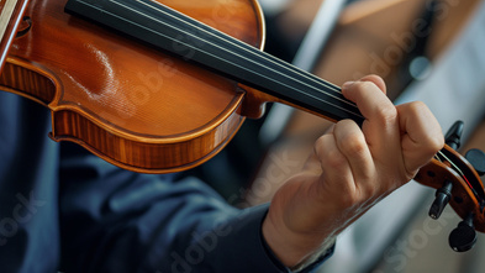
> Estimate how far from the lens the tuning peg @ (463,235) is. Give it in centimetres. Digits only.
46.4
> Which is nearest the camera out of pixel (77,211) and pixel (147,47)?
pixel (147,47)
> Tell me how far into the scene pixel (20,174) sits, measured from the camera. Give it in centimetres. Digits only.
57.0
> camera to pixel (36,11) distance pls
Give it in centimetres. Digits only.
48.4
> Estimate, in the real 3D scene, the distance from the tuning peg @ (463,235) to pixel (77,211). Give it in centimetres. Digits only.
25.5
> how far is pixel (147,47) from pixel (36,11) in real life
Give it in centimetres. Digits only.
6.5
